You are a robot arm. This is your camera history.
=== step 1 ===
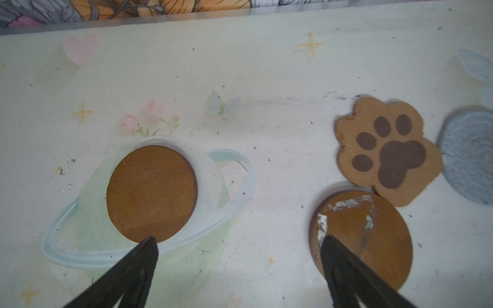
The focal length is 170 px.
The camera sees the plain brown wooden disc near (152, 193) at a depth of 209 mm.
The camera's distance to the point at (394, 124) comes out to 215 mm.
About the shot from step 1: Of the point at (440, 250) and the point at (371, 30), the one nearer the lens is the point at (440, 250).
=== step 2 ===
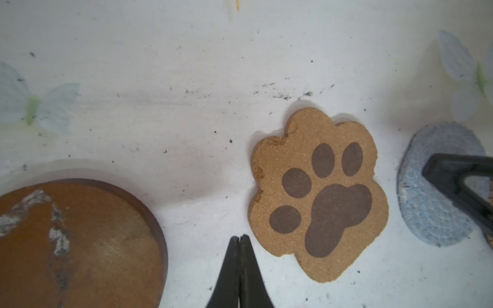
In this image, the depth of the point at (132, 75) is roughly 111 mm.
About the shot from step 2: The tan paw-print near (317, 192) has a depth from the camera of 133 mm.
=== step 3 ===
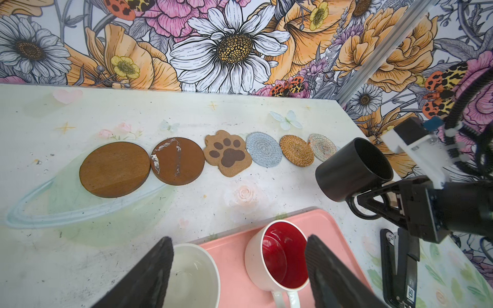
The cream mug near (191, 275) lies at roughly 253 mm from the camera.
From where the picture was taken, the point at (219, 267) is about 285 mm away.
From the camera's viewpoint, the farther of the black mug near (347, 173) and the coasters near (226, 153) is the coasters.
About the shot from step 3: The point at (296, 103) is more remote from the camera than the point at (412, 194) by 440 mm.
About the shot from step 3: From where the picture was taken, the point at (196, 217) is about 323 mm away.
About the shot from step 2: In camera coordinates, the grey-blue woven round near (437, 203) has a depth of 157 mm.
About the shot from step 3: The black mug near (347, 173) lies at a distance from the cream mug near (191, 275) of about 289 mm.
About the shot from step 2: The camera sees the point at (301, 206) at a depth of 130 mm.
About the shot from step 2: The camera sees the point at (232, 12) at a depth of 123 mm.
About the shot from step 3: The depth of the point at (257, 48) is 511 mm.
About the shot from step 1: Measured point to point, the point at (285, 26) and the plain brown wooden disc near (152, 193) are 275 mm apart.
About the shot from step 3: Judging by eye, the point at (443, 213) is 214 mm from the camera.
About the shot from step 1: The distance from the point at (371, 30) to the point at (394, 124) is 127 mm.
